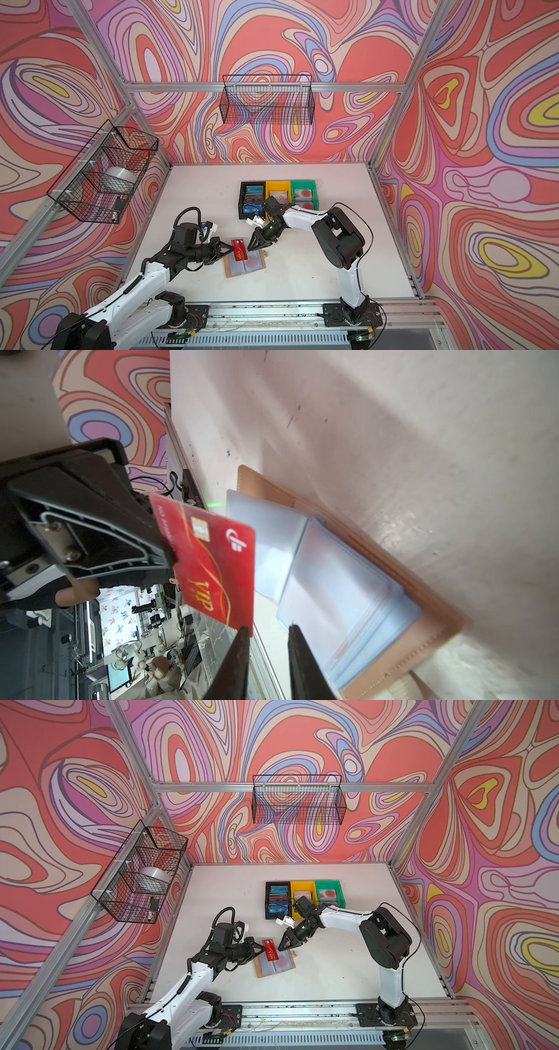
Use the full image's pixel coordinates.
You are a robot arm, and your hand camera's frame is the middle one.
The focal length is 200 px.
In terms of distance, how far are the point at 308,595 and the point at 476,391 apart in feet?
0.40

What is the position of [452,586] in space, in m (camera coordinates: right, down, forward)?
(0.076, 0.024, 0.080)

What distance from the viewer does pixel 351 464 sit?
0.351ft

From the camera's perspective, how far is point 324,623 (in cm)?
12.9

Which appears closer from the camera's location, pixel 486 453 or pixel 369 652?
pixel 486 453

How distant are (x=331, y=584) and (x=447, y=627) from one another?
5.3 centimetres

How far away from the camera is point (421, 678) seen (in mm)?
97

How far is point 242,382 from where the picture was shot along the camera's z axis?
0.596ft

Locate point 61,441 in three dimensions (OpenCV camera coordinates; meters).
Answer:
(-0.133, -0.051, 0.126)

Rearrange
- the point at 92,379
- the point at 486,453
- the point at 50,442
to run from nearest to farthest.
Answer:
the point at 486,453, the point at 50,442, the point at 92,379

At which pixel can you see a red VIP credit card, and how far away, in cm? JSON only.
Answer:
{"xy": [212, 562], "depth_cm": 9.7}

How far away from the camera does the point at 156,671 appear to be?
0.84 meters

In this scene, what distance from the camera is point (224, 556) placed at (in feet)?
0.30

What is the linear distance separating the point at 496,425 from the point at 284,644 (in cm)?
21.1

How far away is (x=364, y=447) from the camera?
0.10m

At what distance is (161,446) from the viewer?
56.6cm

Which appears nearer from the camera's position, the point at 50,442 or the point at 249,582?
the point at 249,582

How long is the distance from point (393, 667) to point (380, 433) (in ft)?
0.36
